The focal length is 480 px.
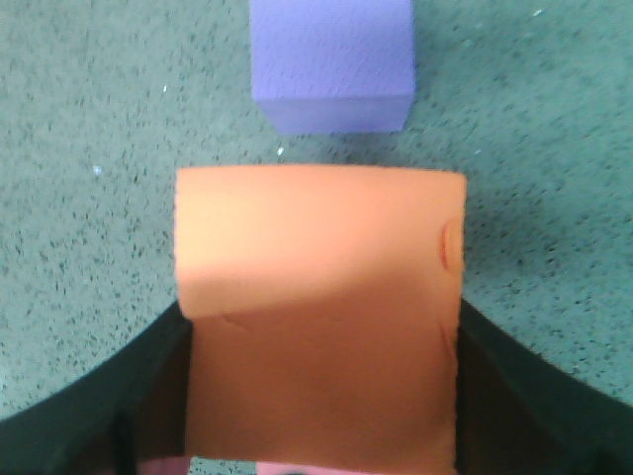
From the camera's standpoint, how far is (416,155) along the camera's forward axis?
9.20 inches

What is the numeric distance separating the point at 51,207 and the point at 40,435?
21.5 centimetres

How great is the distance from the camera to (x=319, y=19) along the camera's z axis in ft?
0.597

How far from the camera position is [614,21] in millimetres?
229

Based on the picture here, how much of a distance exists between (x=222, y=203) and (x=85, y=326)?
0.185m

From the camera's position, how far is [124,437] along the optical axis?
0.071 m

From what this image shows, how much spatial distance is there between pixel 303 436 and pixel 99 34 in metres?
0.236

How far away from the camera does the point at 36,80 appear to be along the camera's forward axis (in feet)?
0.838

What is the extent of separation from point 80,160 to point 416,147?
0.558 feet

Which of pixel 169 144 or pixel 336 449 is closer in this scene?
pixel 336 449

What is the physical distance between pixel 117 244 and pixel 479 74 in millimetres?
197

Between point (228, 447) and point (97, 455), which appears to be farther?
point (228, 447)

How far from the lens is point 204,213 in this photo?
0.097 metres

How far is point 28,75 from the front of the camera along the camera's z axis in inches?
10.08

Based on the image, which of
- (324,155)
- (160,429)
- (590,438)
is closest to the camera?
(590,438)

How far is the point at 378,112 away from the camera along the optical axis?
0.200m

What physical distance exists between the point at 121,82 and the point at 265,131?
0.262 ft

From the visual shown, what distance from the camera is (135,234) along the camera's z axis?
24.5cm

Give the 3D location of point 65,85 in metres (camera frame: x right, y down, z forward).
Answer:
(-0.130, -0.067, 0.254)

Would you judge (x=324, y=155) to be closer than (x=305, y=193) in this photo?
No

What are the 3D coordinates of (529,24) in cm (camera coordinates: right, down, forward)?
(10.1, -9.1, 23.3)

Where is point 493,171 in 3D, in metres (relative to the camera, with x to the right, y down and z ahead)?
(0.083, -0.021, 0.230)

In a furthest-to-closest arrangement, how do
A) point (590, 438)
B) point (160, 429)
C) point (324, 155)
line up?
point (324, 155) > point (160, 429) > point (590, 438)
